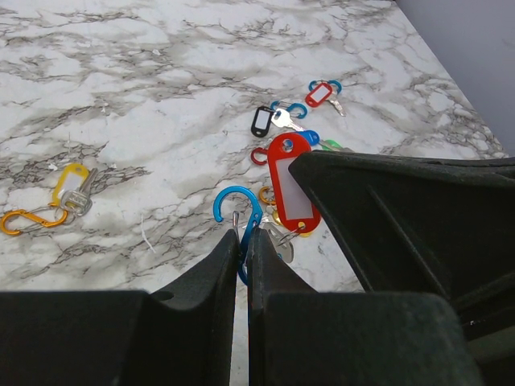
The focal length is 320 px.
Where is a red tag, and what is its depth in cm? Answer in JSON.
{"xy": [299, 216], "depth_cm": 15.0}
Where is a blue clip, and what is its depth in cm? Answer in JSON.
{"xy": [314, 84], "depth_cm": 46.6}
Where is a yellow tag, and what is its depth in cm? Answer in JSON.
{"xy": [74, 174], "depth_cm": 30.4}
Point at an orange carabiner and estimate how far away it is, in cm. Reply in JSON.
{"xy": [42, 223], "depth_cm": 28.1}
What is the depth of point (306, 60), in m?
0.49
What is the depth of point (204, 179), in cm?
34.6
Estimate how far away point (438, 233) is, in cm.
11.0
